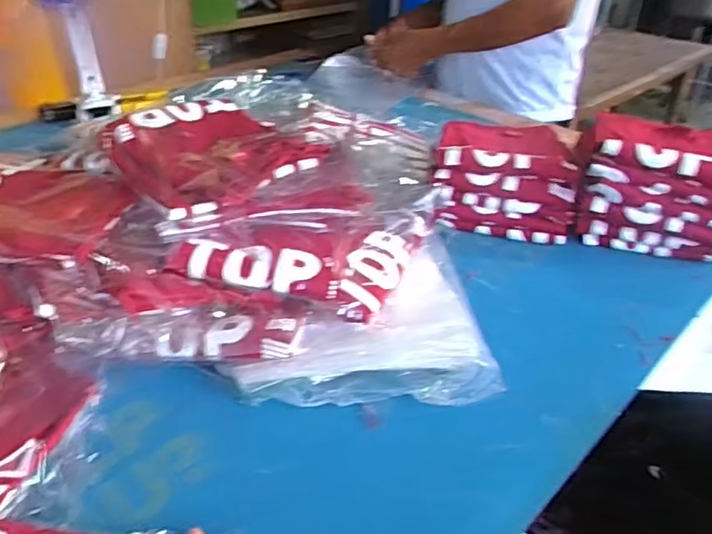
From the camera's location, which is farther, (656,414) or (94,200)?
(94,200)

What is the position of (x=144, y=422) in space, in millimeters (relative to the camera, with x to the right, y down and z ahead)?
(-195, 143, 549)

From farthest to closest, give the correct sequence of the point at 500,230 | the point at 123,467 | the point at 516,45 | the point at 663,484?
the point at 516,45
the point at 500,230
the point at 663,484
the point at 123,467

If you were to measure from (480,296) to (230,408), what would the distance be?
0.345m

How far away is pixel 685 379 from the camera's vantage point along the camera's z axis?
1217 millimetres

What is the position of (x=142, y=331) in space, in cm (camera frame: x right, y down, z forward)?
(-21.5, 6.5, 60.0)

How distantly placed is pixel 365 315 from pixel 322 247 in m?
0.092

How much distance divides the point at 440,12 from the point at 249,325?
1.078 metres

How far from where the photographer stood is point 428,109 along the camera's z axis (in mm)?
1358

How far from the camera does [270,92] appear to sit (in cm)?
114.7

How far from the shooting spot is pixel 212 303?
1.995 feet

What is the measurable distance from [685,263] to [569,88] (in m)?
0.656

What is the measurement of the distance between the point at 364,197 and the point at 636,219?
1.210 ft

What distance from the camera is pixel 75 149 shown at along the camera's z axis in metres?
0.800

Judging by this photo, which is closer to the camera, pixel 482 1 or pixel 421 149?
pixel 421 149

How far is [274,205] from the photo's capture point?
68.5cm

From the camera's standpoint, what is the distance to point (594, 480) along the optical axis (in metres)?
0.708

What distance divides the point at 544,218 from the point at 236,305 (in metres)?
0.443

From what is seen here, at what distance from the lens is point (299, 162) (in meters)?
0.707

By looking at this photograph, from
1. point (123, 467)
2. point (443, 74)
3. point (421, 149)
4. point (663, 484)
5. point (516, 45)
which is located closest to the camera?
point (123, 467)

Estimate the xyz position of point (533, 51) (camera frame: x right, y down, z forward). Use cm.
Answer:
(37.7, -45.8, 128.6)

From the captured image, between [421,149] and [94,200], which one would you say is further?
[421,149]

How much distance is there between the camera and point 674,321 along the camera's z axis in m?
0.689
